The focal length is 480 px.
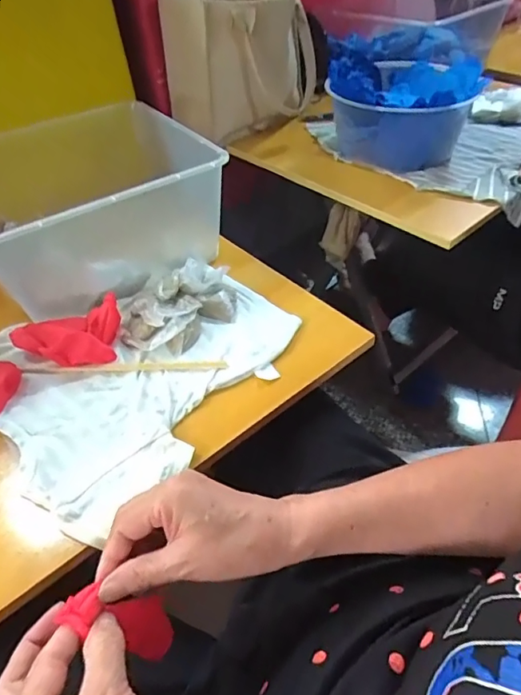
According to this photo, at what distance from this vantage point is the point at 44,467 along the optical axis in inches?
17.45

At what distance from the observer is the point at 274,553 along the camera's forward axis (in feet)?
1.029

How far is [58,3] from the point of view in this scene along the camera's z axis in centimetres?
72.1

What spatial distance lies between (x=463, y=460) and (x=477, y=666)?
16.6 cm

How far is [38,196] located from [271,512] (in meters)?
0.589

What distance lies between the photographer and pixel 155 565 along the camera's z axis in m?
0.311

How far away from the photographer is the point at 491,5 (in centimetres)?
91.8

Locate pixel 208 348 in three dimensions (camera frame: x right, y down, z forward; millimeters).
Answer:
(-57, 1, 542)

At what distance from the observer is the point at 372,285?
4.347ft

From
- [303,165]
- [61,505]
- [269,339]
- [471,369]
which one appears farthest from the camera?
[471,369]

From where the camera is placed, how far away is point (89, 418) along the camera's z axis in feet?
1.581

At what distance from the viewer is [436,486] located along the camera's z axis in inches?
13.22

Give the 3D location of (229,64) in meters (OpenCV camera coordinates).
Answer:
(-0.048, -0.445, 0.744)

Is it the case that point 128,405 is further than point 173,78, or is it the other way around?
point 173,78

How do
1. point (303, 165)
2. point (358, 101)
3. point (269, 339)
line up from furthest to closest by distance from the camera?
point (303, 165)
point (358, 101)
point (269, 339)

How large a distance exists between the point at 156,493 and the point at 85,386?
0.231 metres

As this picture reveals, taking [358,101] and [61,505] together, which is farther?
[358,101]

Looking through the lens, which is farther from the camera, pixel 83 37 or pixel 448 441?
pixel 448 441

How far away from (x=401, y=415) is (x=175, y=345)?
0.695 metres

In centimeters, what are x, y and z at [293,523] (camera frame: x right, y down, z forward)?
(2.2, 11.6, 32.1)

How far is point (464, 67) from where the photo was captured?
0.724 meters

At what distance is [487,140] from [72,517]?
0.813 m

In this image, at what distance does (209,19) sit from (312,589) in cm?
74.9
